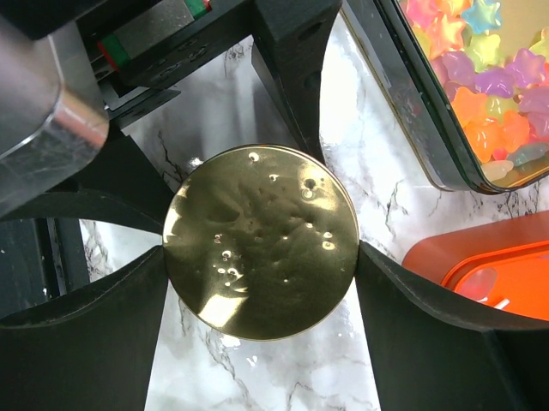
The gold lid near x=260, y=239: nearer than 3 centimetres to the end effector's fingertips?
Yes.

